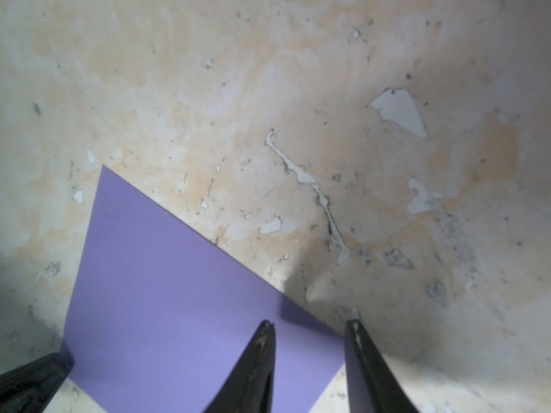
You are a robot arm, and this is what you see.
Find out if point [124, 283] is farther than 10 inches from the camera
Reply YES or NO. NO
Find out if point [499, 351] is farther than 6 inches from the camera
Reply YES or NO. NO
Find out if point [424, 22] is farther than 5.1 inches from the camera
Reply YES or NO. NO
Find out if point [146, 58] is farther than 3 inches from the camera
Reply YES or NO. YES
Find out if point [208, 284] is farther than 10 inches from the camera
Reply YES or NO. NO
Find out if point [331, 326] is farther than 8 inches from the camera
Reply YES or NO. NO
